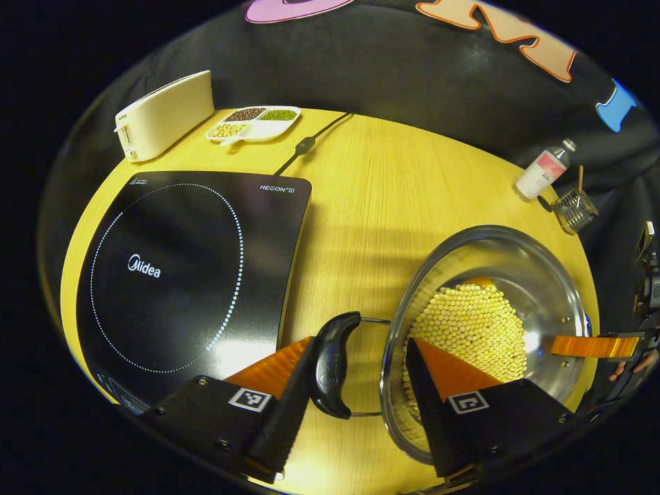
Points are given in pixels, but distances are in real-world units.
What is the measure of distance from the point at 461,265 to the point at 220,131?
42.8cm

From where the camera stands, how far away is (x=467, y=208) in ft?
0.871

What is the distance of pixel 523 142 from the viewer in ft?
0.949

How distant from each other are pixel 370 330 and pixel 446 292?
0.279 ft

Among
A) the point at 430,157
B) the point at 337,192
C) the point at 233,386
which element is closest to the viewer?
the point at 233,386

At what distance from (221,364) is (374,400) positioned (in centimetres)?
13.3

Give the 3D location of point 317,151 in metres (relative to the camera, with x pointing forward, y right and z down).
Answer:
(0.296, -0.024, -0.160)

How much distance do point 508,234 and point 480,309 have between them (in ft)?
0.303

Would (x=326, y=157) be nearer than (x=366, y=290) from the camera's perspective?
No

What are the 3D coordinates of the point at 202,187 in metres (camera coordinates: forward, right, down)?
(0.193, -0.135, -0.070)

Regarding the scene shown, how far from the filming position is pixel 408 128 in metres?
0.363

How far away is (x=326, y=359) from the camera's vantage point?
0.104 metres

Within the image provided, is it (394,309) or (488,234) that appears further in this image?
(394,309)

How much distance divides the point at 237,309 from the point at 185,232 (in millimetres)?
95

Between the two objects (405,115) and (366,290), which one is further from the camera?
(405,115)

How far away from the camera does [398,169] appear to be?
11.47 inches

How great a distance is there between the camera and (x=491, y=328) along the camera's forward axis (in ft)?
0.552

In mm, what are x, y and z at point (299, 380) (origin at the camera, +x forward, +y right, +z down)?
(91, -18, 75)

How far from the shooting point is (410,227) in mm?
240

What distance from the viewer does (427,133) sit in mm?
364

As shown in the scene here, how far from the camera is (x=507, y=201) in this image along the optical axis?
288 mm

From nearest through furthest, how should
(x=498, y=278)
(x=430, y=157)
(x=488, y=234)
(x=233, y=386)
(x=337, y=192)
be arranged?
(x=233, y=386) < (x=488, y=234) < (x=498, y=278) < (x=337, y=192) < (x=430, y=157)

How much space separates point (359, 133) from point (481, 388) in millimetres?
406
